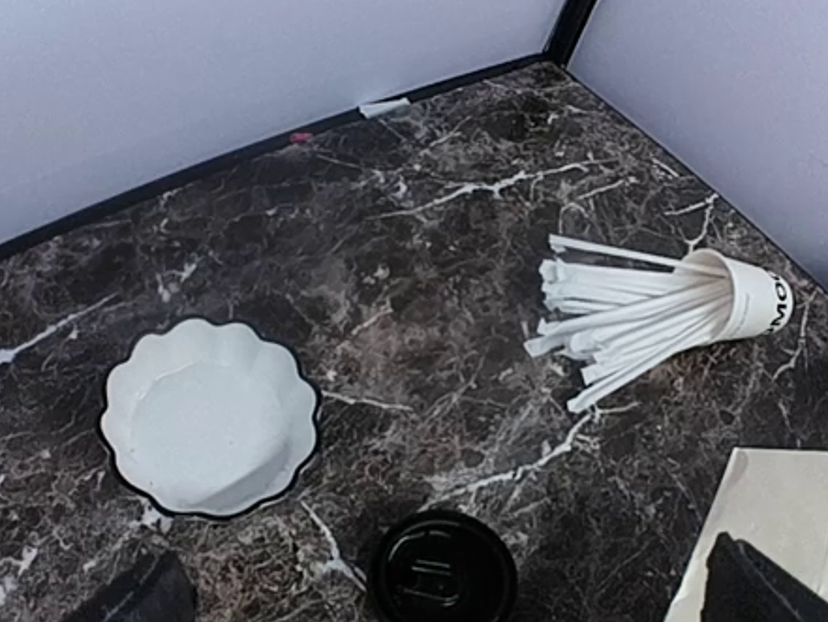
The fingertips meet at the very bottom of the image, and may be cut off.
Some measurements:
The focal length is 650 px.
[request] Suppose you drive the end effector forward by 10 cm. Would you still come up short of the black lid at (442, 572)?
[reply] Yes.
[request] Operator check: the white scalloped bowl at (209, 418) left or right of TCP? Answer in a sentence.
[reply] To line up with the white scalloped bowl at (209, 418), the gripper must shift left.
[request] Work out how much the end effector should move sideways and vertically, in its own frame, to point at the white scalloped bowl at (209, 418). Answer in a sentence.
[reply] Aligning the claw with the white scalloped bowl at (209, 418) in the end effector's frame takes 0.150 m to the left and 0.173 m down.
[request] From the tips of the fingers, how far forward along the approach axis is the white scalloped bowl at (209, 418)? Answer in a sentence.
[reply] The forward distance from the fingertips along the gripper's axis to the white scalloped bowl at (209, 418) is 0.253 m.
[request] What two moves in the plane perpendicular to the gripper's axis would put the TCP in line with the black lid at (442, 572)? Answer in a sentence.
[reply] The sideways and vertical offset from the gripper's axis to the black lid at (442, 572) is 0.002 m to the right and 0.239 m down.
